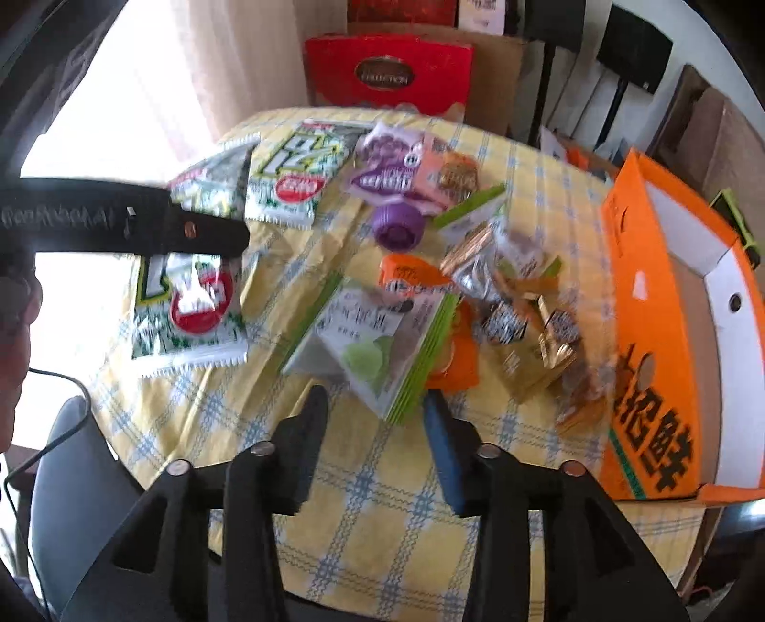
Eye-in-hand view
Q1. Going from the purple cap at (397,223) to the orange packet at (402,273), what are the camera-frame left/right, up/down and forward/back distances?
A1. Right by 0.1 in / down by 1.1 in / forward by 0.1 in

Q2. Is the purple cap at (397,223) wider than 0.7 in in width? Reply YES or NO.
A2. YES

